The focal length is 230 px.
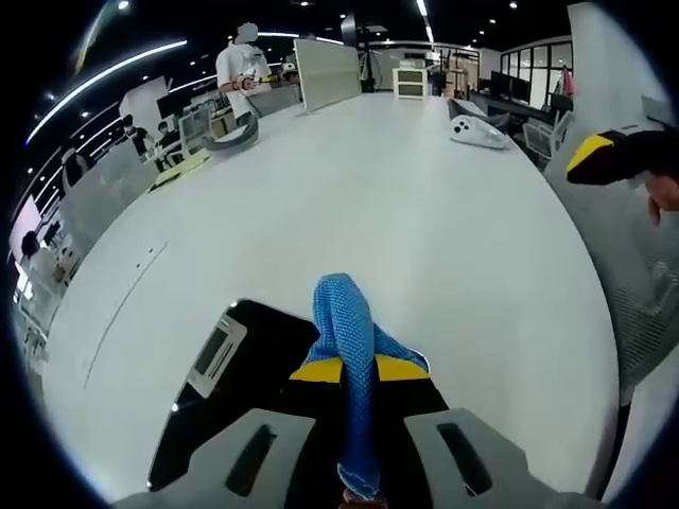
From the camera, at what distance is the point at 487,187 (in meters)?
0.265

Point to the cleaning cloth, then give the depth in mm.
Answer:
[345, 339], 105 mm

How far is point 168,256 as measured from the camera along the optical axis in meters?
0.236

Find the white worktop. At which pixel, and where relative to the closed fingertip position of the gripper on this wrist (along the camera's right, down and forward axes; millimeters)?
(403, 223), offset (55, -88, 99)

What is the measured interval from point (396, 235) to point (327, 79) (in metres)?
1.078

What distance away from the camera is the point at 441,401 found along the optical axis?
0.065 metres

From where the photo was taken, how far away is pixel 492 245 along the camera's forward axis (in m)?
0.190

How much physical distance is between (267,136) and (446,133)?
52.1 centimetres

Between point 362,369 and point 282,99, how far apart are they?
65.08 inches

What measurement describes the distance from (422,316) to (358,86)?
1538mm

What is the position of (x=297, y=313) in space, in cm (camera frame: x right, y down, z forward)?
(-4.1, 4.1, 16.3)

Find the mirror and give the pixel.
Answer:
(239, 366)

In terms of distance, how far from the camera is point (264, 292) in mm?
180

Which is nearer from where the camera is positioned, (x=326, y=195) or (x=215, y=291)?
(x=215, y=291)

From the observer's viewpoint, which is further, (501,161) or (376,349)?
(501,161)

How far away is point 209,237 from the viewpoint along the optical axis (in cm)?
24.8

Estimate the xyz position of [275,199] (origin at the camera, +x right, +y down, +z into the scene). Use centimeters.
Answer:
(-10.4, -8.1, 28.5)

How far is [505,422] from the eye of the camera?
87 millimetres

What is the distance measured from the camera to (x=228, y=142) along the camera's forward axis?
1.570 feet

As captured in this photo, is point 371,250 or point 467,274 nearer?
point 467,274
